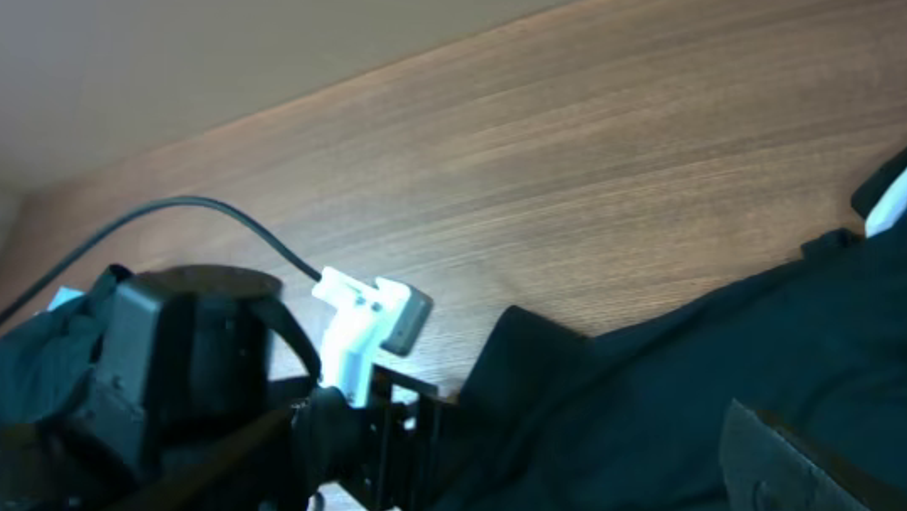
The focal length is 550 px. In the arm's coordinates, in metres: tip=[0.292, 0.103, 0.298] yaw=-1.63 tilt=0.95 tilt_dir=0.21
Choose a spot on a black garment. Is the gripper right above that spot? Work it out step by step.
Black garment: at (877, 339)
Spot straight below the gripper: (688, 486)
Error right in the picture ~ 0.124 m
Error up in the picture ~ 0.081 m
Picture right, in the arm's axes = (cos(yaw), sin(yaw)) = (cos(-1.63), sin(-1.63)) = (-0.059, -0.998)
Picture up, in the arm's axes = (-sin(yaw), cos(yaw)) = (0.998, -0.059)
Move = error right * picture right + error up * picture up = 0.124 * (-0.059, -0.998) + 0.081 * (0.998, -0.059) = (0.074, -0.129) m
New position = tip + move = (0.292, 0.103) + (0.074, -0.129) = (0.366, -0.026) m
Length of the move = sqrt(0.074**2 + (-0.129)**2) = 0.149 m
Lined up (within 0.02 m)? 0.149 >= 0.02, so no
